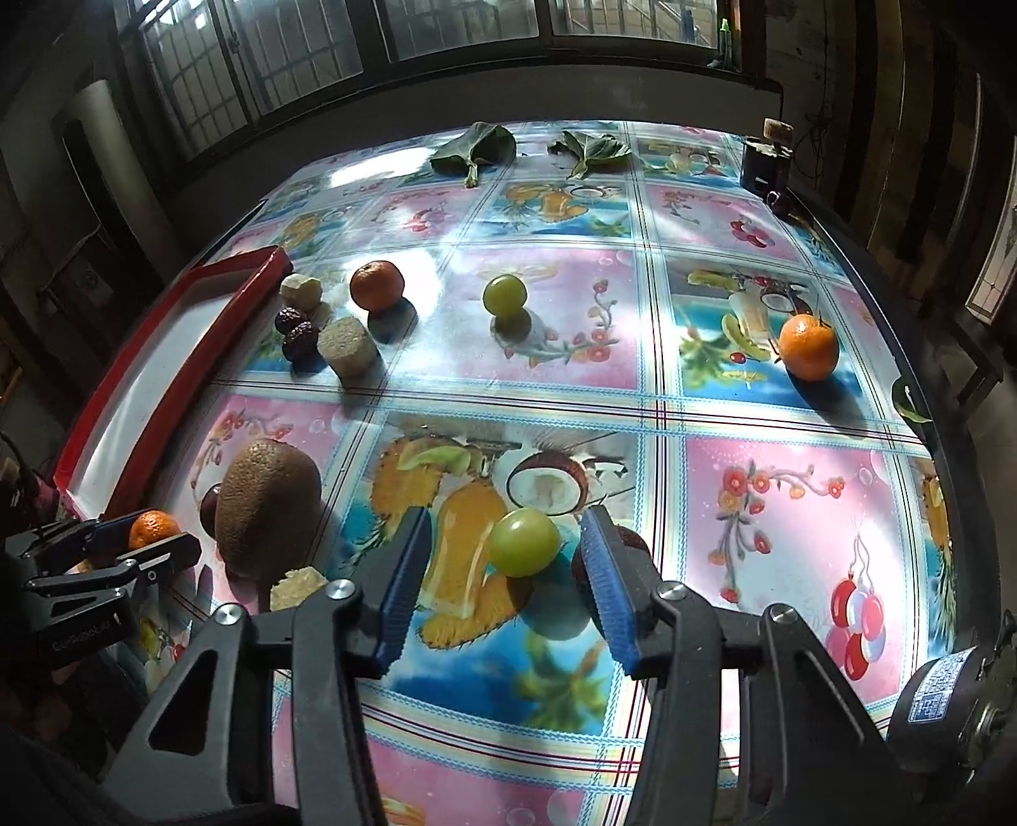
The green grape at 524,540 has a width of 2.6 centimetres.
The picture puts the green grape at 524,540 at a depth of 12.9 centimetres.
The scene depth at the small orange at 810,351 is 14.8 centimetres.
